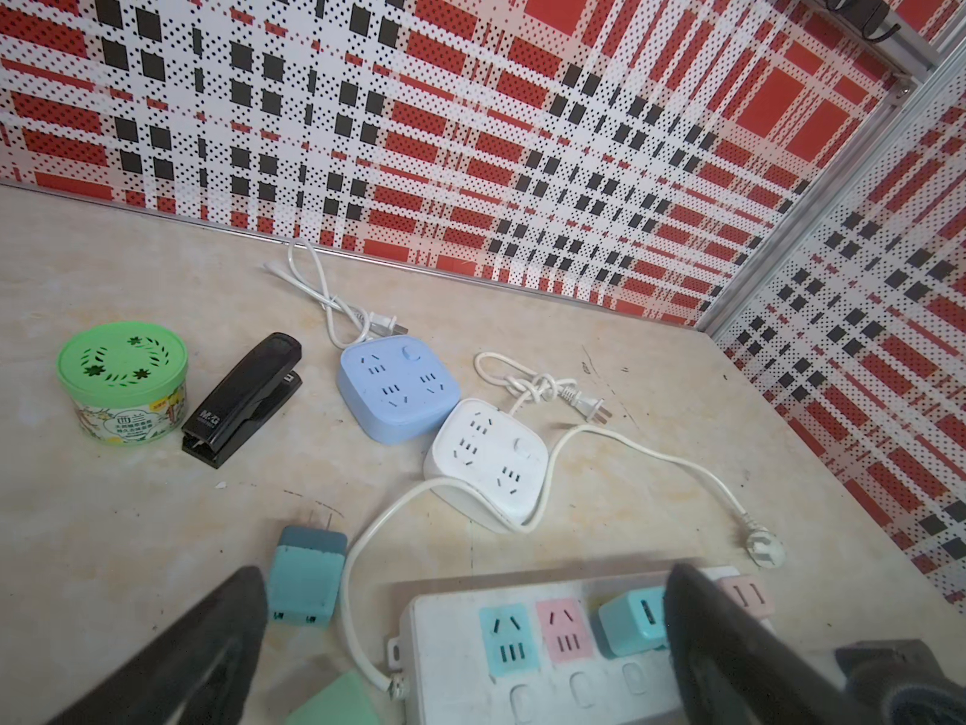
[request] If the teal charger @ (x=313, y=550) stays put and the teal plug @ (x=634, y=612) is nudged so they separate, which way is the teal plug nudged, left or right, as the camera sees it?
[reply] right
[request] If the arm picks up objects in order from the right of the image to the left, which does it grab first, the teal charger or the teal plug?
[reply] the teal plug
